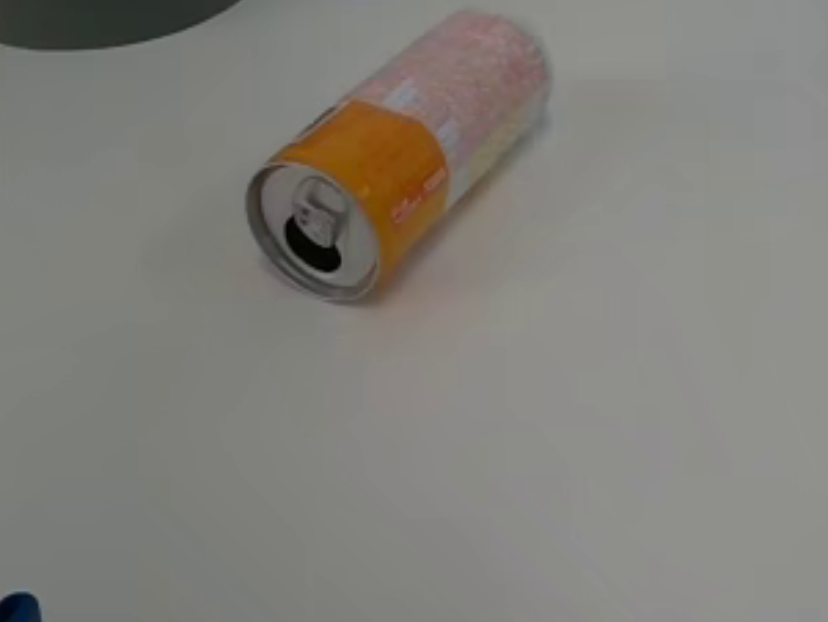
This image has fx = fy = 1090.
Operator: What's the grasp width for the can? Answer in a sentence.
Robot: I'd estimate 5.1 cm.
